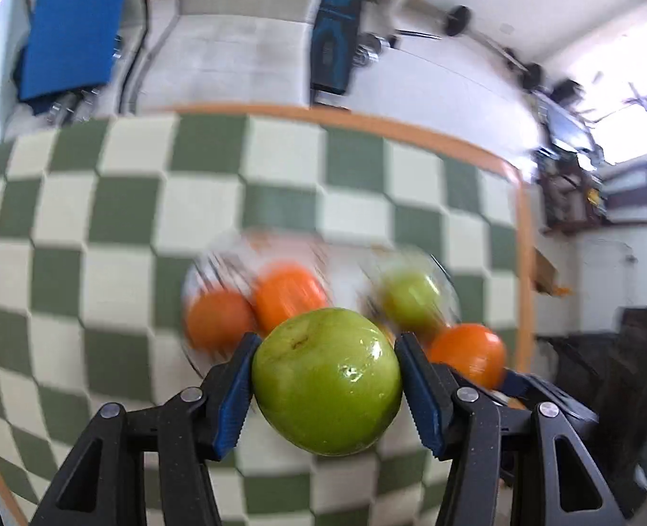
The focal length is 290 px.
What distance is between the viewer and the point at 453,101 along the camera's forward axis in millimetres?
1366

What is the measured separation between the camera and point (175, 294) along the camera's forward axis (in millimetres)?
244

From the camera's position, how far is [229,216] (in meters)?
0.265

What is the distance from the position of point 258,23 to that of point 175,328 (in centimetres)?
82.2

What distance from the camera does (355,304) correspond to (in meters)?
0.288

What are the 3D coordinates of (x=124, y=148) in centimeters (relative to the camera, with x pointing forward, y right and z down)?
(23.4, -20.8, -11.8)

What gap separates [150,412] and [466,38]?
2610 millimetres

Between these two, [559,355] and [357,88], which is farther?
[559,355]

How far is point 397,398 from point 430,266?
227 mm

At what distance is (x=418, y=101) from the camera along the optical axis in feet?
4.185

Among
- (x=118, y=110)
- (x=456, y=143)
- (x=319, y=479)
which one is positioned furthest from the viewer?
(x=118, y=110)

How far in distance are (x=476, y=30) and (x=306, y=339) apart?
2.631 meters

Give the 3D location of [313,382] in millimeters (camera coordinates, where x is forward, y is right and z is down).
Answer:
(82, -3, 35)

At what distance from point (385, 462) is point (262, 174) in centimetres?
36.0

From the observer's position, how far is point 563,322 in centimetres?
152.9

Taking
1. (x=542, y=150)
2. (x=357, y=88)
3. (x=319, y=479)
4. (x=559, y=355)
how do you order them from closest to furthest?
(x=319, y=479) < (x=357, y=88) < (x=559, y=355) < (x=542, y=150)

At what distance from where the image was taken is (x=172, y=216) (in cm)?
24.8

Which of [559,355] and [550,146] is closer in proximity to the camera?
[559,355]

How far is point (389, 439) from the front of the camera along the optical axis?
11.62 inches

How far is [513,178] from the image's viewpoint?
403 millimetres

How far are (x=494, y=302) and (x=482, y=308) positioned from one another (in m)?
0.028

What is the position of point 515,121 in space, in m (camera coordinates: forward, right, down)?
(1.572, 1.372, -1.010)

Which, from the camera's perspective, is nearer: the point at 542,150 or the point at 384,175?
the point at 384,175
